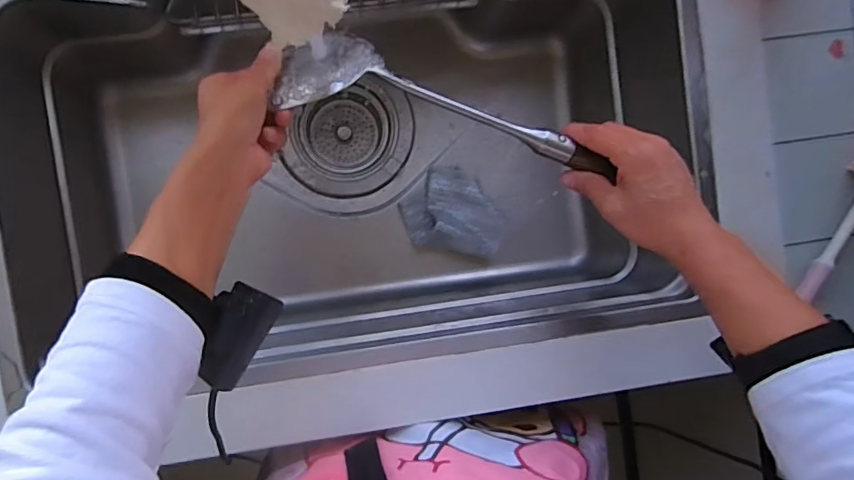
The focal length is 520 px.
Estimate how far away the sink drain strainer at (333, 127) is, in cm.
71.4
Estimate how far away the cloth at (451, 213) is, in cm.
68.9
